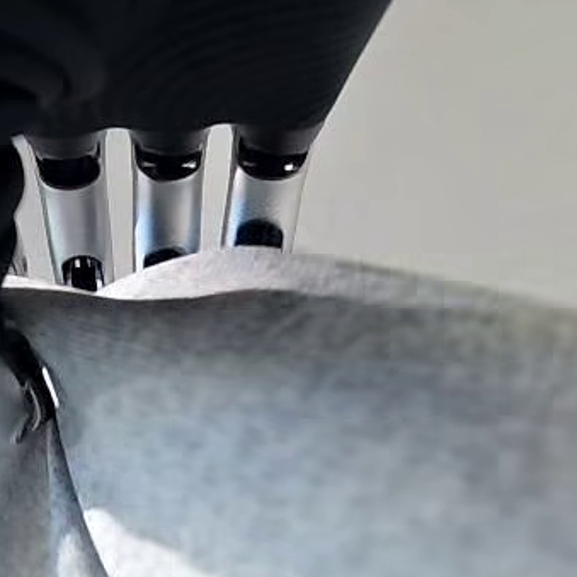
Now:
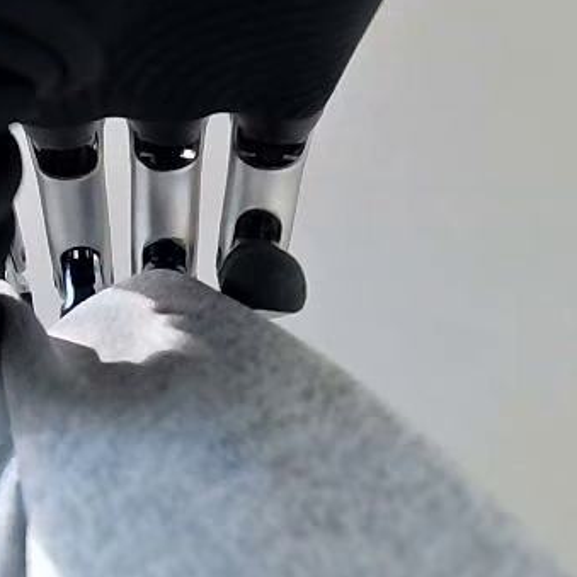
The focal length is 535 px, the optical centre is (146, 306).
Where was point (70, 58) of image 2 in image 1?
on the gripper
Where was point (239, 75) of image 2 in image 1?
on the gripper
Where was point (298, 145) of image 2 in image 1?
on the gripper
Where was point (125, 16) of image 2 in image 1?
on the gripper
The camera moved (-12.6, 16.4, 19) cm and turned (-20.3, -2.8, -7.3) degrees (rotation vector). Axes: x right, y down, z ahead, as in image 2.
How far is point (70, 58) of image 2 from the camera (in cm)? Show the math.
Match in image 1: it moves with the camera, so can't triangulate
Depth by eye ~ 7.0 cm
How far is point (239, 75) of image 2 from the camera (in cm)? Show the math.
Match in image 1: it moves with the camera, so can't triangulate
Depth by eye ~ 8.5 cm
